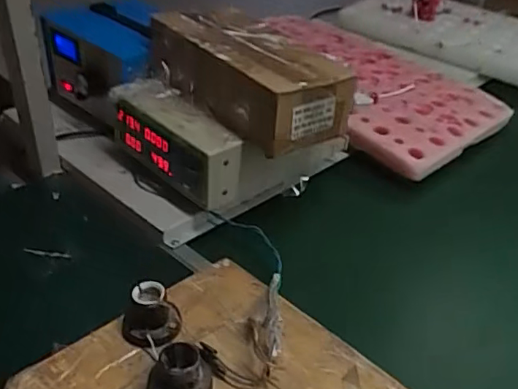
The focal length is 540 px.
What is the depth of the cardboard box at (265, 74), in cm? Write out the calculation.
Opposite edges: (152, 33), (346, 130)
Actual size ≈ 29.1 cm
Size in the image = √((346 - 152)² + (130 - 33)²) = 217 px
Distance from the camera = focal length · actual size / size in the image = 540 · 29.1 / 217 = 72.4 cm
